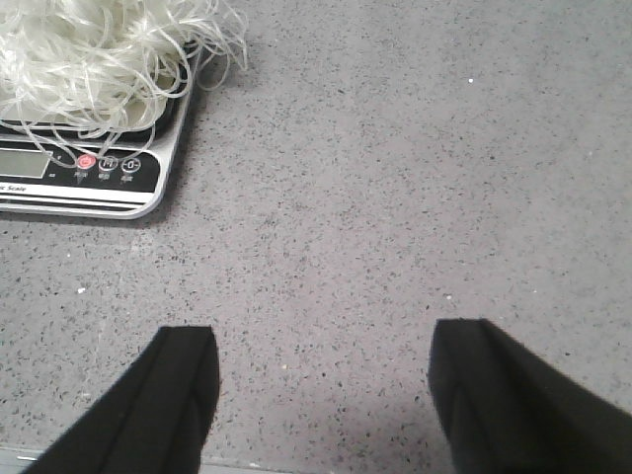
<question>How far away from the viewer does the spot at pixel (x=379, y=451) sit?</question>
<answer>By my estimate, the spot at pixel (x=379, y=451) is 25.2 cm from the camera.</answer>
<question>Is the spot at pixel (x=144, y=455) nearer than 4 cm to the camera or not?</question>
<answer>No.</answer>
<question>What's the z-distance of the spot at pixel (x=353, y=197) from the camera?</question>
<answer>Seen from the camera, the spot at pixel (x=353, y=197) lies at a depth of 33.7 cm.</answer>
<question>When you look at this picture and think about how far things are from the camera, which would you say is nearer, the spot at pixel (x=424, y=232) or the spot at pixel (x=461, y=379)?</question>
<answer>Comparing the spot at pixel (x=424, y=232) with the spot at pixel (x=461, y=379), the nearer to the camera is the spot at pixel (x=461, y=379).</answer>
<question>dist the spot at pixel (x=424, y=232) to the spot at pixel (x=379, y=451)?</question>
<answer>A string stretched from the spot at pixel (x=424, y=232) to the spot at pixel (x=379, y=451) would measure 13.8 cm.</answer>
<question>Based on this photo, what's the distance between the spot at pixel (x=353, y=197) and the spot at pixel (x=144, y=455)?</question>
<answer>The actual distance between the spot at pixel (x=353, y=197) and the spot at pixel (x=144, y=455) is close to 27.2 cm.</answer>
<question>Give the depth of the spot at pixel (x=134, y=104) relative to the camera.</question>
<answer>The spot at pixel (x=134, y=104) appears at a camera distance of 32.9 cm.</answer>
